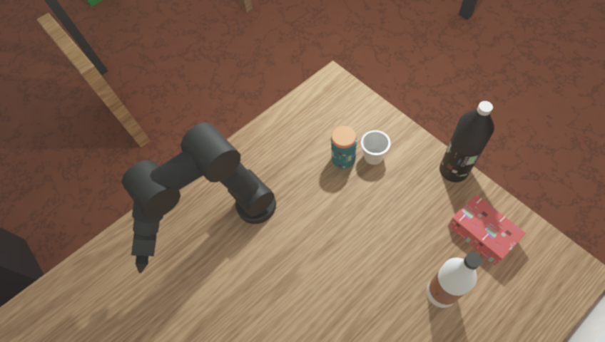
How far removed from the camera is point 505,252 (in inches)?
41.07

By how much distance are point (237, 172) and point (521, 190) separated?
1433 mm

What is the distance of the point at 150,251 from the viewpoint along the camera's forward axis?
955mm

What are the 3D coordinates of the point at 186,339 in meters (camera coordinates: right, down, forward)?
(-0.303, 0.442, 1.066)

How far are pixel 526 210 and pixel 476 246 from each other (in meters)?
0.20

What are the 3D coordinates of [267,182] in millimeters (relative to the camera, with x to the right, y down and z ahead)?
(-110, 37, 1269)

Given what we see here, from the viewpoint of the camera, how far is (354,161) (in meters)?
1.26

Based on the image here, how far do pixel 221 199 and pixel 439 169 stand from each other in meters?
0.67

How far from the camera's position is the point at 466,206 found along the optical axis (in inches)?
43.73

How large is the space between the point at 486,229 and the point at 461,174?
0.17 meters

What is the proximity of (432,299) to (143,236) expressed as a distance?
0.73 m

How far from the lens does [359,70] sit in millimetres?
2248

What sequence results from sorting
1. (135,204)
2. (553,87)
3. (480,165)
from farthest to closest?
(553,87)
(480,165)
(135,204)

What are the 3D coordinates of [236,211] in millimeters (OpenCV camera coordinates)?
(-199, 124, 1230)

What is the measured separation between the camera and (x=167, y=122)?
2.19 m

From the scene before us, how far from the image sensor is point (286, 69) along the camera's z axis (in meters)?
2.30

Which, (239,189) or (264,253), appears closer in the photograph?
(239,189)

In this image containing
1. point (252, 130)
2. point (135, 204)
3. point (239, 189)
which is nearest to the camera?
point (135, 204)

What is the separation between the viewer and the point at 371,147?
1.29 meters

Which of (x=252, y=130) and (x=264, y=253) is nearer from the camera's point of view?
(x=264, y=253)

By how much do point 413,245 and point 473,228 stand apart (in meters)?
0.16

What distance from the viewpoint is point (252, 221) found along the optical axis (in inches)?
46.71
